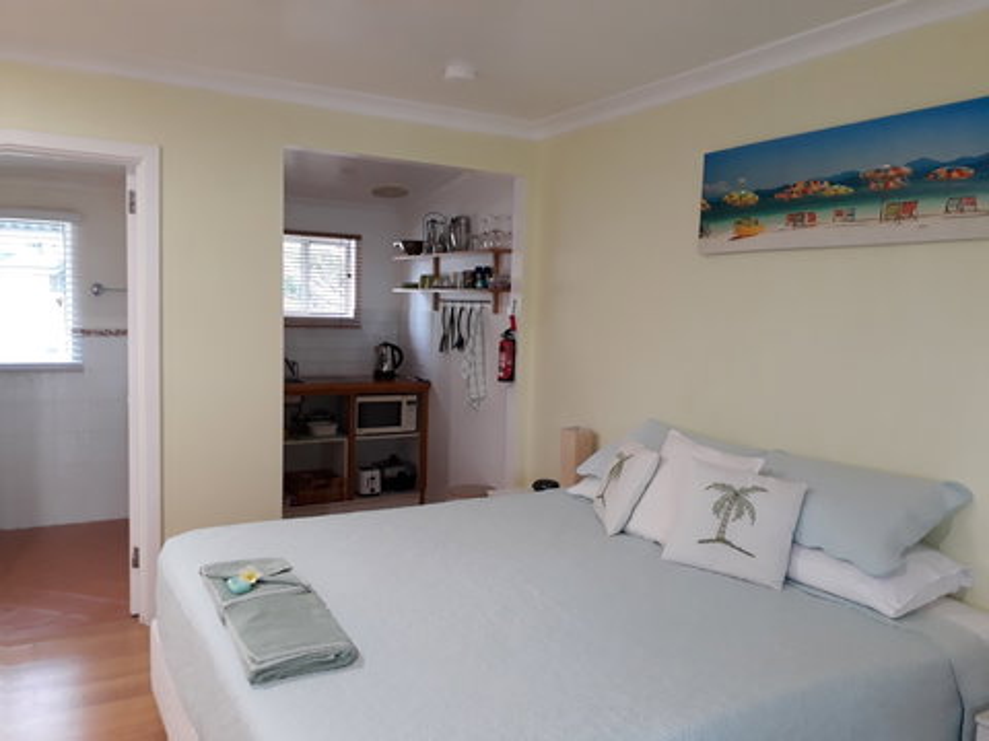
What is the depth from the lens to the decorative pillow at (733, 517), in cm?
240.4
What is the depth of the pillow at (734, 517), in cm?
240.4
